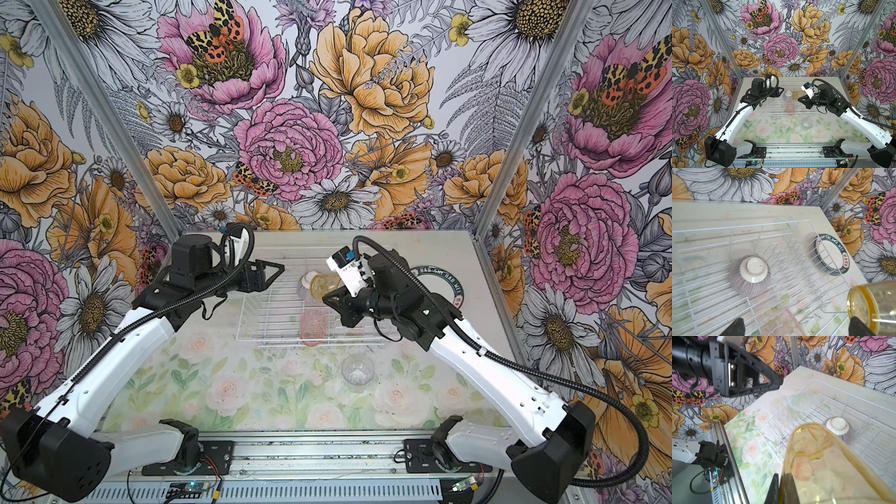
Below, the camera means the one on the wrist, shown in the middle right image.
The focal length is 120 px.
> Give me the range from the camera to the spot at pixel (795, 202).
~0.726 metres
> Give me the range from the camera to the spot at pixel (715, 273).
~0.364 metres
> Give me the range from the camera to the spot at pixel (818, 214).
~0.758 metres
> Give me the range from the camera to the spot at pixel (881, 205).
~0.589 metres
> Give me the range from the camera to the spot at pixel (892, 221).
~0.563 metres
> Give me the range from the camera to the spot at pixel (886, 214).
~0.576 metres
